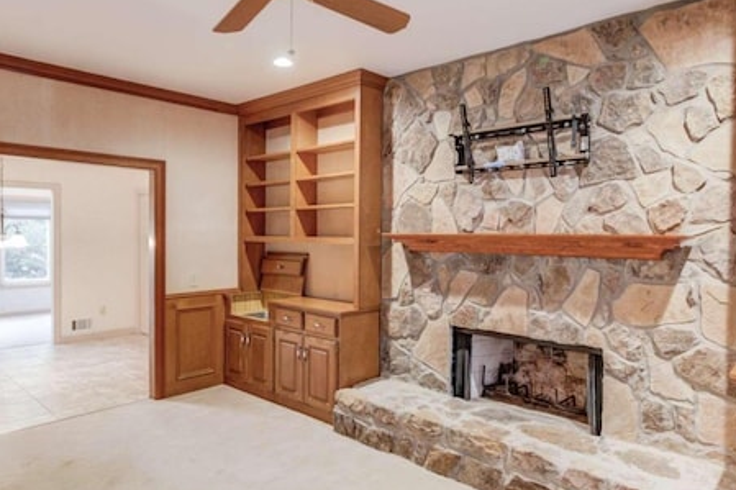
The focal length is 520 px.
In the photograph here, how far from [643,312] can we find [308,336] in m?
2.45

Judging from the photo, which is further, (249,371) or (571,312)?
(249,371)

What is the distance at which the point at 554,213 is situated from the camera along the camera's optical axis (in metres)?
3.33

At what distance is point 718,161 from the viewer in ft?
8.89

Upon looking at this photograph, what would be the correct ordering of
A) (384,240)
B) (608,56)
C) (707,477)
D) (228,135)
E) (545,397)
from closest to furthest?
(707,477) → (608,56) → (545,397) → (384,240) → (228,135)

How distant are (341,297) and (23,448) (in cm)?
257

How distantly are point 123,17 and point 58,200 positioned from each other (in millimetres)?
5071

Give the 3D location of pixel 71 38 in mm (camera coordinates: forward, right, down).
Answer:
(3405, -1969, -1372)

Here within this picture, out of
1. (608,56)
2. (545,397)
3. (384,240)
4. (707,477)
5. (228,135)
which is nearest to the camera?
(707,477)

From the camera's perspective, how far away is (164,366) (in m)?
4.74

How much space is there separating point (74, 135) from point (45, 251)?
6.95m

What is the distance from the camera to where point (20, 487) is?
10.2 ft

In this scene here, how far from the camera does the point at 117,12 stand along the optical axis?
2.97 meters

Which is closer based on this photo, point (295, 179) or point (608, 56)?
point (608, 56)

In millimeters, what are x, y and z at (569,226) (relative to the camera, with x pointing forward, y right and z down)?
(3268, 1261, -116)

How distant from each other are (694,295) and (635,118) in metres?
1.03

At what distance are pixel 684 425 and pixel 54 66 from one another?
4.86m

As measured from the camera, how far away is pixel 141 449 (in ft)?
12.0

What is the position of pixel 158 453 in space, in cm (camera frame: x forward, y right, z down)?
(361, -144, 142)

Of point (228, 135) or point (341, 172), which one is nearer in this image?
point (341, 172)

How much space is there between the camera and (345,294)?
464 centimetres

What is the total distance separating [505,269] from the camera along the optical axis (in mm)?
3581

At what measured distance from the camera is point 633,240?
2764mm
